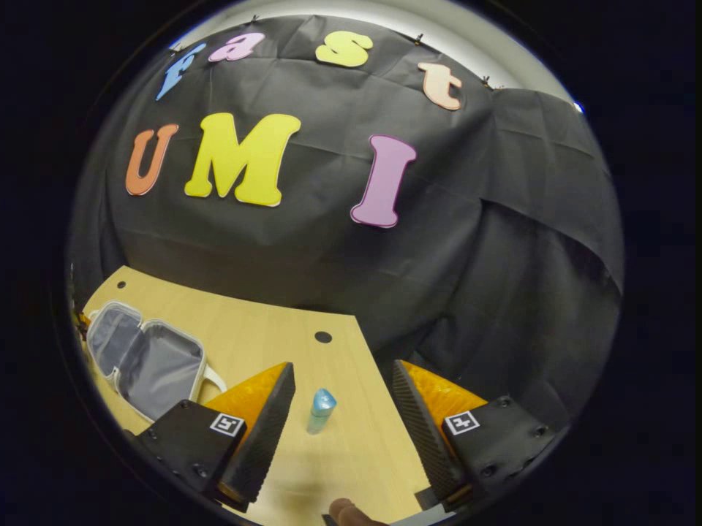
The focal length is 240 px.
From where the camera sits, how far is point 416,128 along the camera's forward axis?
0.651 m

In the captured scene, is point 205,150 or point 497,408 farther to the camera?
point 205,150

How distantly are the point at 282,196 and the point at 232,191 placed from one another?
15.0 centimetres

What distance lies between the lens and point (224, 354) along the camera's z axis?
19.62 inches

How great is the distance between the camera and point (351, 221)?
715mm

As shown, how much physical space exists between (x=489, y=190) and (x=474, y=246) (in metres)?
0.266

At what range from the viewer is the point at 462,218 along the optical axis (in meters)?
0.821

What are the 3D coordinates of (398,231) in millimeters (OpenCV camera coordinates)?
(155, -121, 772)

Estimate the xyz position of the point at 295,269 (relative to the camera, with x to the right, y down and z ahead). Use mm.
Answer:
(-173, 19, 734)

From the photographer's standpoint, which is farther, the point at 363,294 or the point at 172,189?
the point at 363,294

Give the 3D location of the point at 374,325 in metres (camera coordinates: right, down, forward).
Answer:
(0.094, 0.270, 0.893)

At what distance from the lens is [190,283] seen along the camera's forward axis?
67.4 cm

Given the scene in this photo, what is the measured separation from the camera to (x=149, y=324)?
35.9cm

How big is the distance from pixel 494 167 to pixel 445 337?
820mm

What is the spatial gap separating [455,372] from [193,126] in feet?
4.604

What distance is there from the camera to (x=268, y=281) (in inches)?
28.76

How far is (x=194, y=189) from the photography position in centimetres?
57.1

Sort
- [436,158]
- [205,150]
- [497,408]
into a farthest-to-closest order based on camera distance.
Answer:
[436,158] → [205,150] → [497,408]

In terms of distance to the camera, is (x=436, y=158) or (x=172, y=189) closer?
(x=172, y=189)

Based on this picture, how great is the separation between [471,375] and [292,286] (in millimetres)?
796

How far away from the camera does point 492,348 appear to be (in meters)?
0.733

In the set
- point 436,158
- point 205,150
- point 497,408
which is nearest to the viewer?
point 497,408

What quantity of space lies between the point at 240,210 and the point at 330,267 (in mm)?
341
